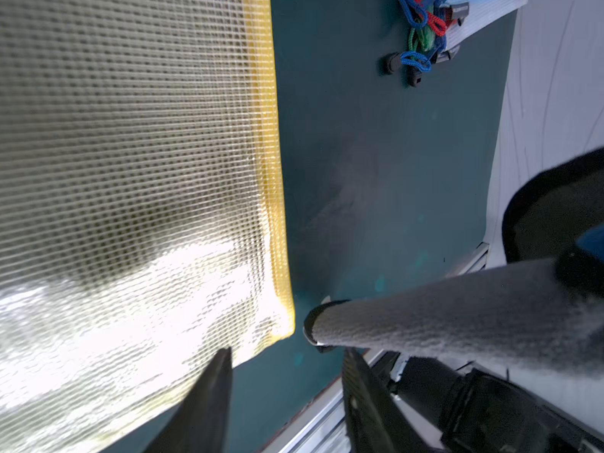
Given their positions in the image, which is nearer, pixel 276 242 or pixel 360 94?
pixel 276 242

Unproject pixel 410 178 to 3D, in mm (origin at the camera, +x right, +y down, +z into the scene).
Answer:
(106, -44, 257)

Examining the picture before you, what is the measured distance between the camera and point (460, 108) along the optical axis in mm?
294

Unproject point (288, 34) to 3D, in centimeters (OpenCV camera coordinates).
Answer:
(-0.8, -9.8, 13.8)

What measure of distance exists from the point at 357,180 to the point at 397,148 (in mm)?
58

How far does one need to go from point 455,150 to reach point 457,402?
0.839 ft

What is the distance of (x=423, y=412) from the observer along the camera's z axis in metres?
0.29

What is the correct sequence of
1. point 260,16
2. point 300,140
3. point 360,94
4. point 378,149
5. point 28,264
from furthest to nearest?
point 378,149 → point 360,94 → point 300,140 → point 260,16 → point 28,264

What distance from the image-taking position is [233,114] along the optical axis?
0.419 feet

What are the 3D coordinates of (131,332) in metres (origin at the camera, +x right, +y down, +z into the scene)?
(-0.083, 0.048, 0.122)

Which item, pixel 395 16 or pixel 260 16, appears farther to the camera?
pixel 395 16

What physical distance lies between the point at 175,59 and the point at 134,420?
16.9cm

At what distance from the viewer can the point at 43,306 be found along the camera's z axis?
0.10m

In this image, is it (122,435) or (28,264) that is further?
(122,435)

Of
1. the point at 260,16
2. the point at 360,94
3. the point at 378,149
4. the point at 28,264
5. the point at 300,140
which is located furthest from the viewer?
the point at 378,149

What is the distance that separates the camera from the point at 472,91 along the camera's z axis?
1.000 ft

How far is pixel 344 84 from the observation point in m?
0.17

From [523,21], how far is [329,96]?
16.12 inches

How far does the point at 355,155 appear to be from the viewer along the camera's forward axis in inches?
7.74

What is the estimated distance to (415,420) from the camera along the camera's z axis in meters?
0.33

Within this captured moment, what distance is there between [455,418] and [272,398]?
0.20m

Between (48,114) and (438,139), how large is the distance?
305mm

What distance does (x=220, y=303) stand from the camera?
149 millimetres
